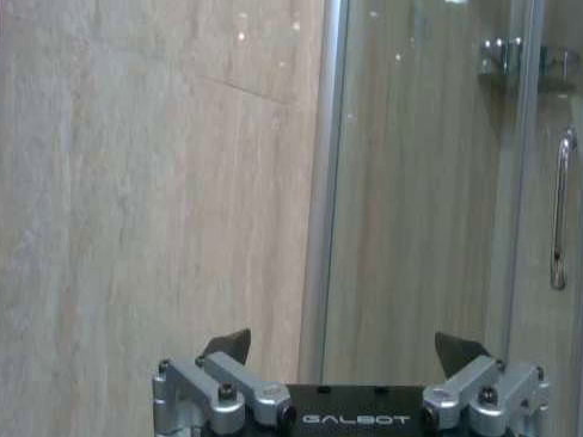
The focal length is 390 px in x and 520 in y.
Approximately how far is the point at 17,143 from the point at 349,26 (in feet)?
1.83

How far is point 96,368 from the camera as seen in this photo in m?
0.57

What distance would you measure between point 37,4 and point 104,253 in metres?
0.25

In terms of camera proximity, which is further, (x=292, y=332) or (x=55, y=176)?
(x=292, y=332)

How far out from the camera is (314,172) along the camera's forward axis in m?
0.77

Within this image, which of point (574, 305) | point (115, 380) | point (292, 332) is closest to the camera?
point (574, 305)

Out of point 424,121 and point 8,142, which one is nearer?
point 8,142

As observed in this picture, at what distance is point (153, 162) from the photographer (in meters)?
0.59

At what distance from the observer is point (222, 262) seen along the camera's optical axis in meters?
0.67

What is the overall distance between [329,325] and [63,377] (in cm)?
43.7

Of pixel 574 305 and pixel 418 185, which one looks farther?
pixel 418 185

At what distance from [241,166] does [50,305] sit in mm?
311

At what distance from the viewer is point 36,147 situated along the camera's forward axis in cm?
51.1

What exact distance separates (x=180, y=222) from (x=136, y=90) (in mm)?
159

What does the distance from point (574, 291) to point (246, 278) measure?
49.9 cm

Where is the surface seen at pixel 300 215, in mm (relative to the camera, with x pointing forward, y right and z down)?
(760, 19, -5)

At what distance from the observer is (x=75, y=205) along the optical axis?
1.769ft

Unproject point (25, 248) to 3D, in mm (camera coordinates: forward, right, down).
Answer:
(512, -331, 28)

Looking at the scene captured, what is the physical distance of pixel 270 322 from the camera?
2.417 feet

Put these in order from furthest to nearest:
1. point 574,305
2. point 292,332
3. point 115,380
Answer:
point 292,332, point 115,380, point 574,305

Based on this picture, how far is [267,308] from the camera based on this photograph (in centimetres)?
73.1

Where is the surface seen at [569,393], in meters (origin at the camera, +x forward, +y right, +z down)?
(0.471, 0.359, 0.170)

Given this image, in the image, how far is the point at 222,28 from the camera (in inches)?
25.16
